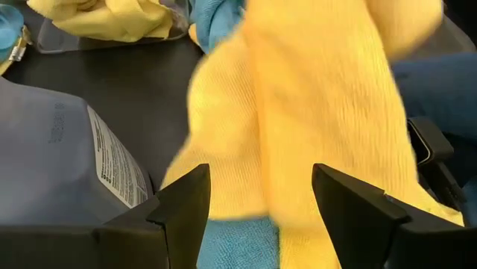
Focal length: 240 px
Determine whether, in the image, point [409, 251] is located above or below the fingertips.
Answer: Below.
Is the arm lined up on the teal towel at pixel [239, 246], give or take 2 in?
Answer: No.
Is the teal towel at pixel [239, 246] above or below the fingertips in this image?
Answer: Below.
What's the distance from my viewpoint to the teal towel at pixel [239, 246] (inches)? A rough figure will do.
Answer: 7 in.
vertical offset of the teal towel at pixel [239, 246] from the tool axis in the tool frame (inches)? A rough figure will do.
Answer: Down by 3 in.
